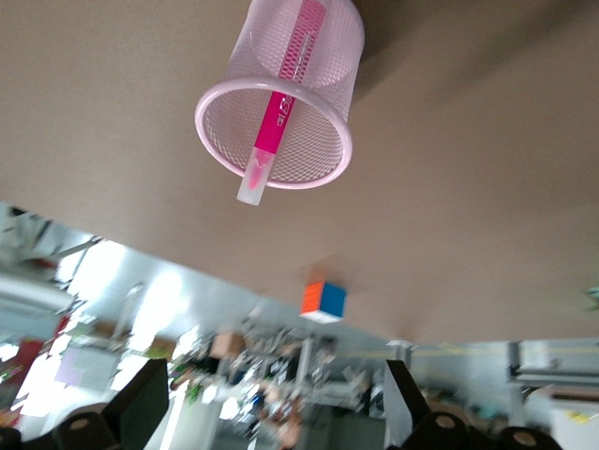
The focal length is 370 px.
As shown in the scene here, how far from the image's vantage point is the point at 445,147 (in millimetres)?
312

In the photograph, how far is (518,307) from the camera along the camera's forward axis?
628 millimetres

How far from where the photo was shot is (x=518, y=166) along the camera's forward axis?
1.039ft

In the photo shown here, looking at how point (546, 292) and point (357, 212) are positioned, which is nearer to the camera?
point (357, 212)

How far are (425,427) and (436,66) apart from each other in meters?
0.227

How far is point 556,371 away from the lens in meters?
1.058

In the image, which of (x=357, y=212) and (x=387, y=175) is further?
(x=357, y=212)

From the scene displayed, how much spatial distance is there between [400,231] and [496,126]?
0.199 meters

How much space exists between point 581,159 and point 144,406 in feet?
1.149

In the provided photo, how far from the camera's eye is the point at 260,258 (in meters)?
0.643

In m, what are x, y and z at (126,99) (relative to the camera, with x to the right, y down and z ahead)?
(-0.159, -0.114, 0.335)

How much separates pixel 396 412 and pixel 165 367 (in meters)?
0.090

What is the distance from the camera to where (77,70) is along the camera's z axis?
1.026ft

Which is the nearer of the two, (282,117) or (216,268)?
(282,117)

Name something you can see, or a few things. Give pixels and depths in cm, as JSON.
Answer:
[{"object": "pink marker", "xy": [279, 125], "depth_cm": 22.1}, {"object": "pink cup", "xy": [327, 55], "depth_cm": 18.5}]

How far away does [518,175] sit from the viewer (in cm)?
32.6

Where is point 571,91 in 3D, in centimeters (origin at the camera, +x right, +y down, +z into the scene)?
(18.2, -9.0, 24.3)

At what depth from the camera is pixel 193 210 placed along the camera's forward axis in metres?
0.517
